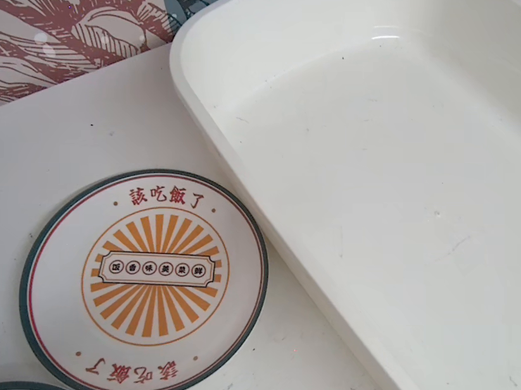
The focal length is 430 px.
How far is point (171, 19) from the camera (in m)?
0.463
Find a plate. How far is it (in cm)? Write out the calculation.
Position in the image: (144, 286)
Edge pixels: (81, 192), (204, 376)
Size in the image = √((204 − 81)² + (376 − 192)²) = 221 px
True size ≈ 17.9 cm
Depth = focal length × true size / size in the image = 430 × 17.9 / 221 = 34.8 cm
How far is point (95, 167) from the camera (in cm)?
38.3
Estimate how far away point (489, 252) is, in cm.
37.4
